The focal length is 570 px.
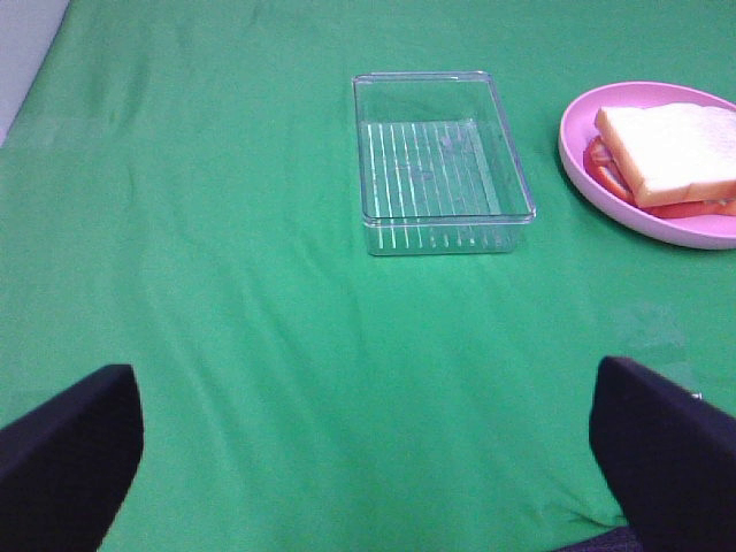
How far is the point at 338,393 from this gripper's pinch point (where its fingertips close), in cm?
27.2

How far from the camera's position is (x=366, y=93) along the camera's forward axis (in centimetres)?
55.2

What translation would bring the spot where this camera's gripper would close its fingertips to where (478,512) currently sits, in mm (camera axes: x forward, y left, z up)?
(219, -67, -124)

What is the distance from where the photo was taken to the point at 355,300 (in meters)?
0.433

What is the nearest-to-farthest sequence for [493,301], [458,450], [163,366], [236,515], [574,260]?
1. [236,515]
2. [458,450]
3. [163,366]
4. [493,301]
5. [574,260]

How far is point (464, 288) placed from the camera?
0.444 metres

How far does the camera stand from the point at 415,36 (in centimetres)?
68.0

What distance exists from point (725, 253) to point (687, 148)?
0.322 feet

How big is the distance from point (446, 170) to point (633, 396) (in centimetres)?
43.8

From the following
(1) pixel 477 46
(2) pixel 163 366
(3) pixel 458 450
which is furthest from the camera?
(1) pixel 477 46

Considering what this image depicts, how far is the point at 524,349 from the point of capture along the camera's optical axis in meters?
0.412

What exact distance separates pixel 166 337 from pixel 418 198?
0.785 ft

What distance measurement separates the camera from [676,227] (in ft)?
1.490

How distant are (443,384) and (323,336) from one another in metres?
0.092

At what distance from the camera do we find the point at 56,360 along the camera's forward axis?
0.393 meters

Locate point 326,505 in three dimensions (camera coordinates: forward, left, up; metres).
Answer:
(0.339, 0.024, -0.151)

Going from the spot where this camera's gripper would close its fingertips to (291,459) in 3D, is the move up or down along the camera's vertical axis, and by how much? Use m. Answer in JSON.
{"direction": "down", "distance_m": 0.098}

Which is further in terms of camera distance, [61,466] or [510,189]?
[510,189]

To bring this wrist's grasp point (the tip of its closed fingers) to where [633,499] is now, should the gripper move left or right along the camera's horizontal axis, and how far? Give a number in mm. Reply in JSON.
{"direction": "right", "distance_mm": 50}

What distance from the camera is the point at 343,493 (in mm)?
344

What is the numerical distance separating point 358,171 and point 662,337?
284 mm

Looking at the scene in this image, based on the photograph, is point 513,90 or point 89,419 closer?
point 89,419

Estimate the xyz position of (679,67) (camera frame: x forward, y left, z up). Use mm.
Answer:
(653, -357, 209)

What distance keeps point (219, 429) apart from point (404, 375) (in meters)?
0.127

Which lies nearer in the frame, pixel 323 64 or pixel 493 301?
pixel 493 301

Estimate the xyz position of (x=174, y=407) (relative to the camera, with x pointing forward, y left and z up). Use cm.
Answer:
(37.4, 12.6, -10.3)

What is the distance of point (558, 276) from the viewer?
455mm
